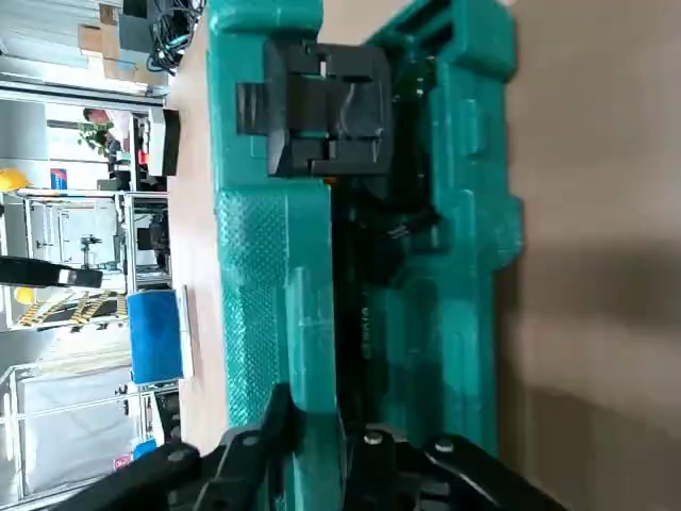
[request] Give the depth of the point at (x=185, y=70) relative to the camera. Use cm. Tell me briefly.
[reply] I'd say 92.2cm.
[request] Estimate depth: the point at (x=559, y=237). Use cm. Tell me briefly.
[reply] Somewhere near 16.8cm.
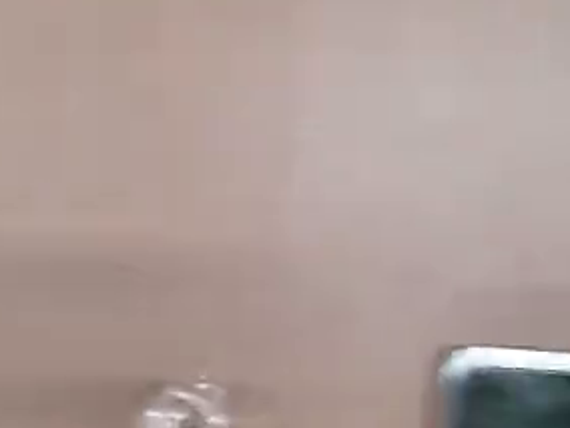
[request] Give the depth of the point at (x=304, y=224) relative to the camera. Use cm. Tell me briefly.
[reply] I'd say 52.4cm.
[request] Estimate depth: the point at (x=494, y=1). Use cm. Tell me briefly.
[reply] Somewhere near 52.2cm.
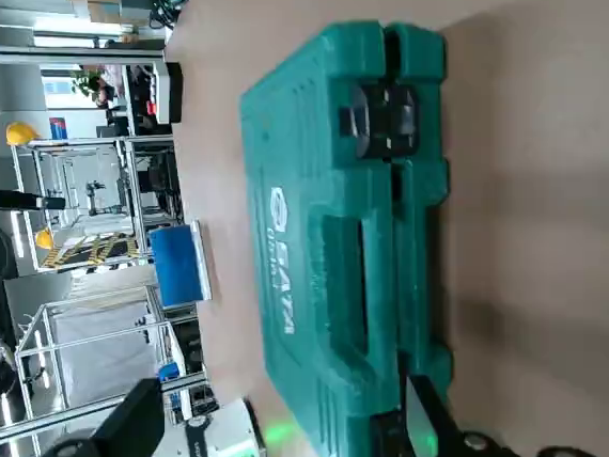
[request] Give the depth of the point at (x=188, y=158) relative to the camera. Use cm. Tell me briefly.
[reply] I'd say 122.9cm.
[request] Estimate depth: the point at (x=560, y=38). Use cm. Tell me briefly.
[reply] Somewhere near 20.7cm.
